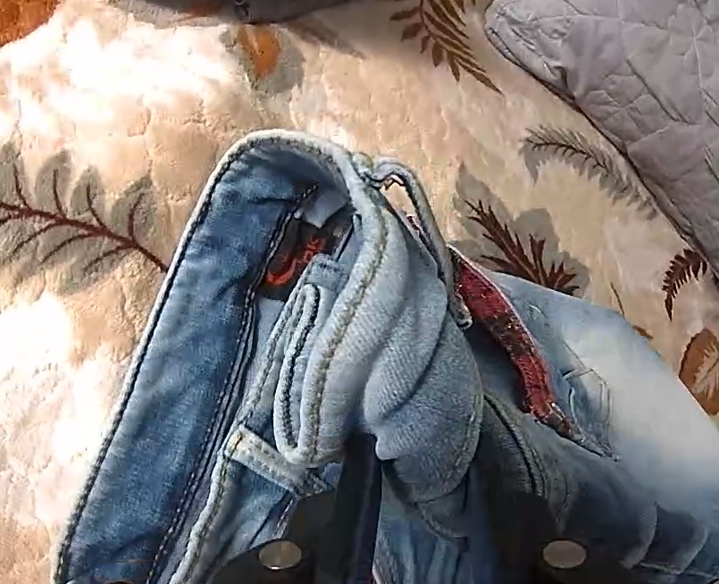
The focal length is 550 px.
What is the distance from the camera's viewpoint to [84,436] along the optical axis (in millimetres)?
186

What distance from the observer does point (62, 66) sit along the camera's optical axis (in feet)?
0.724

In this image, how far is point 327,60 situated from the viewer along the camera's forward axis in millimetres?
327

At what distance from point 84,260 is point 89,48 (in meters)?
0.112

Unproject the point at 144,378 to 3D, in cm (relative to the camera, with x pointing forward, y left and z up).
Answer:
(20.1, 8.4, -3.3)

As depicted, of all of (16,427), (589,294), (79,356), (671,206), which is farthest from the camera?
(671,206)

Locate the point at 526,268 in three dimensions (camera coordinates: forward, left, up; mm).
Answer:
(382, -120, 17)

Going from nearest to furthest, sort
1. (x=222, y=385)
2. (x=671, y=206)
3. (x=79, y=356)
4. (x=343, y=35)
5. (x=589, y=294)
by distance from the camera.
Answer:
(x=79, y=356), (x=222, y=385), (x=343, y=35), (x=589, y=294), (x=671, y=206)

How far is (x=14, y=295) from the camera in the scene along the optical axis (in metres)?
0.186

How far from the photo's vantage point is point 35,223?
0.198 m

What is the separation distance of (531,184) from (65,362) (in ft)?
1.178

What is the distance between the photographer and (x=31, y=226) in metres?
0.196

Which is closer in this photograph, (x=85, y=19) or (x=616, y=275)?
(x=85, y=19)

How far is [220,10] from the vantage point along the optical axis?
0.291m

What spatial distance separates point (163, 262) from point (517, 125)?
12.87 inches

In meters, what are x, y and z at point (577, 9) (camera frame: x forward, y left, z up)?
(0.427, -0.192, 0.262)

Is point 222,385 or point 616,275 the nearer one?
point 222,385

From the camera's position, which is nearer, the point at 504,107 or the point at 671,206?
the point at 504,107

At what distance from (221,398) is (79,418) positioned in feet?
0.195

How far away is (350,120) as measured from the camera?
323 mm

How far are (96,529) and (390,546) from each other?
122 mm

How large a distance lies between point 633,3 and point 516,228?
0.870 feet

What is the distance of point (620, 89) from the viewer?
1.509 feet
